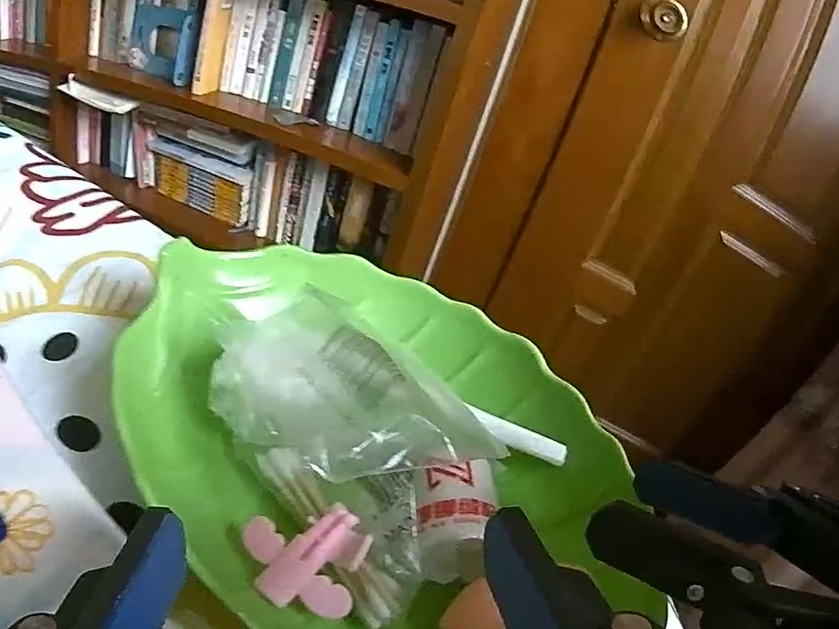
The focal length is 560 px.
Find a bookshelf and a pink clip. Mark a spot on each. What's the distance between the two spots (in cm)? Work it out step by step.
Bookshelf: at (483, 24), depth ≈ 59.6 cm
Pink clip: at (296, 563), depth ≈ 17.3 cm
Gap in the image plane ≈ 53.3 cm
Depth gap = 59.6 - 17.3 = 42.3 cm
Distance = √(gap in the image plane² + depth gap²) = √(53.3² + 42.3²) = 68.0 cm
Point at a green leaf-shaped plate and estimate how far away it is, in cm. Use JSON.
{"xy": [179, 448], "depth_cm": 19.3}
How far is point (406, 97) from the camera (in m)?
0.760
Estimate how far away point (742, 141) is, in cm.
66.1
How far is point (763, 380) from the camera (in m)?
0.841
